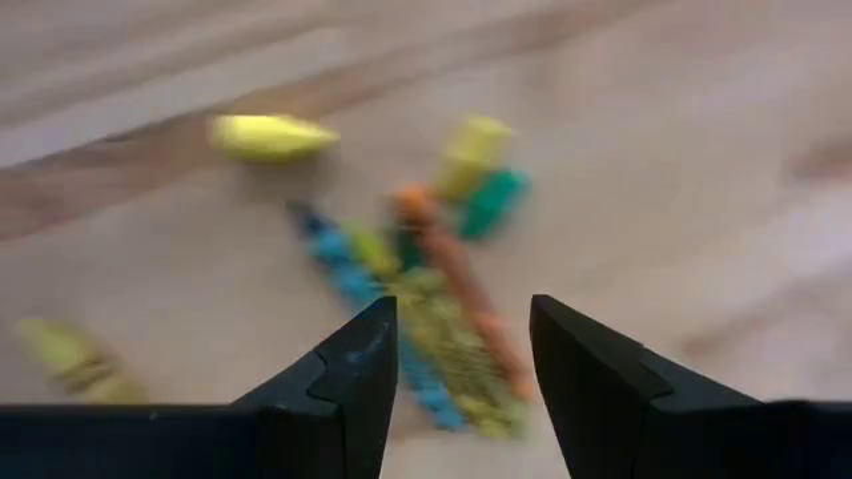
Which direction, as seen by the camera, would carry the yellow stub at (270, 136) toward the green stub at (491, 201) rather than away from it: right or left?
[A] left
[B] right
[B] right
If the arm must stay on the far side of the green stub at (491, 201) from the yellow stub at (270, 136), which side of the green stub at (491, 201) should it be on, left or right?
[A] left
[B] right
[B] right
